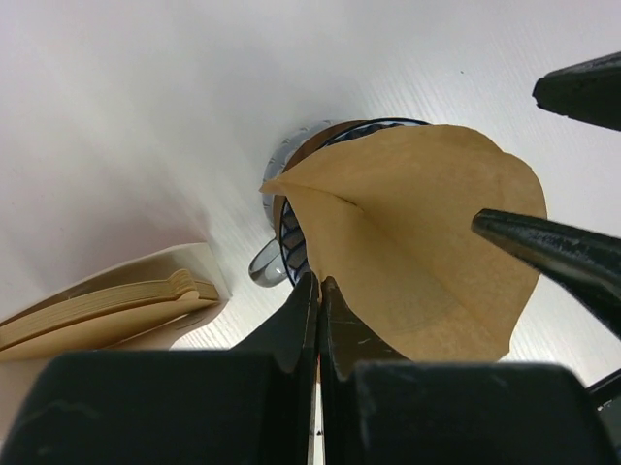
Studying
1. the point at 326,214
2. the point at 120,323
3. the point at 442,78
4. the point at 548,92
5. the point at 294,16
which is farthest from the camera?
the point at 442,78

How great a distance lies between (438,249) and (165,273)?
0.188 meters

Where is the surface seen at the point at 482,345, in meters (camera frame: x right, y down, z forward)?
(0.076, 0.051, 0.171)

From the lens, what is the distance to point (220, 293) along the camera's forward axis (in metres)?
0.319

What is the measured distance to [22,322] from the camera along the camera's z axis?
21.4cm

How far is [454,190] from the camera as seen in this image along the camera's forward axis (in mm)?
168

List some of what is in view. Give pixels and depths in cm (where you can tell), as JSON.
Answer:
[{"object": "filter", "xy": [416, 232], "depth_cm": 18.1}, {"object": "dripper", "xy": [289, 242]}]

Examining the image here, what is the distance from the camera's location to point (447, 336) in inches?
6.73

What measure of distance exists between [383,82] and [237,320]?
0.231 metres

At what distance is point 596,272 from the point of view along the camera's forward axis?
7.5 centimetres

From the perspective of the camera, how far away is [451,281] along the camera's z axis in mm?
178

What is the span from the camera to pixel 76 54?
0.268 m

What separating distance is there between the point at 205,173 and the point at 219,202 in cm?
2.5

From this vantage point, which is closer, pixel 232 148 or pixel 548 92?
pixel 548 92

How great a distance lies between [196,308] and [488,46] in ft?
1.021

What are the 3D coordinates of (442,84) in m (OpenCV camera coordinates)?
(0.102, -0.118, 0.300)

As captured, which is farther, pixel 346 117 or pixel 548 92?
pixel 346 117

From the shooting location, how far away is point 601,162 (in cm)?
32.9
